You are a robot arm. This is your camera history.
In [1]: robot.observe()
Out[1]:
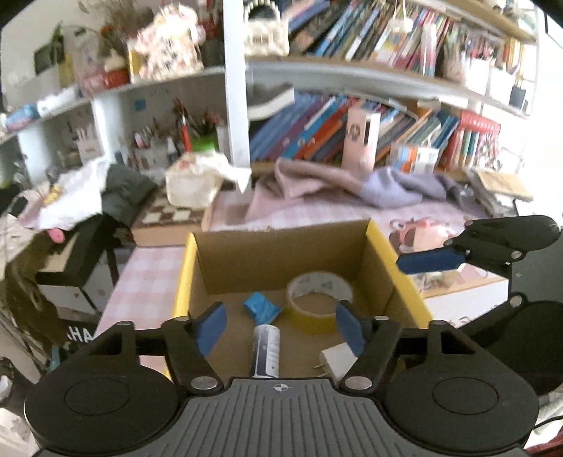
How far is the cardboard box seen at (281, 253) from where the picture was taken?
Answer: ~34.3 centimeters.
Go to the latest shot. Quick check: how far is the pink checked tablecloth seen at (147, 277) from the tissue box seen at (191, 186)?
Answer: ~18.1 centimeters.
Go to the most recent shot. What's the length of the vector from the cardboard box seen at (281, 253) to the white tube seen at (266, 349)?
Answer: ~12.6 centimeters.
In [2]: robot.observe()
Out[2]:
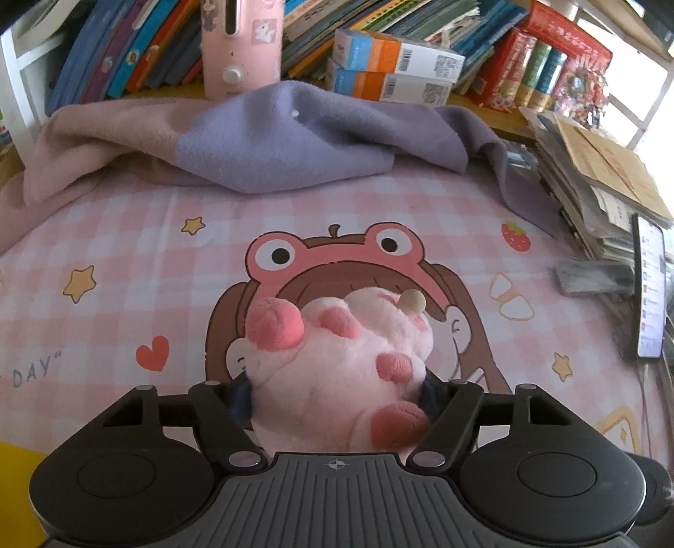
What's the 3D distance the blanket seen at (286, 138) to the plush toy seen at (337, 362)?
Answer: ~19.3 centimeters.
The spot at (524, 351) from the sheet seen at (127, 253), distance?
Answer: ~32.6 centimeters.
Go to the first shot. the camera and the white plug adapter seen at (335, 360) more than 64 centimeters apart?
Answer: Nope.
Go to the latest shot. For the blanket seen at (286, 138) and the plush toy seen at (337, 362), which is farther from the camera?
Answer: The blanket.
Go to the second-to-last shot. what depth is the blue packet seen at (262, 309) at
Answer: ~33.8 centimeters.
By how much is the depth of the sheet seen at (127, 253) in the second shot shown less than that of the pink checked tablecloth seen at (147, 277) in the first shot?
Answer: 19.7 centimeters.
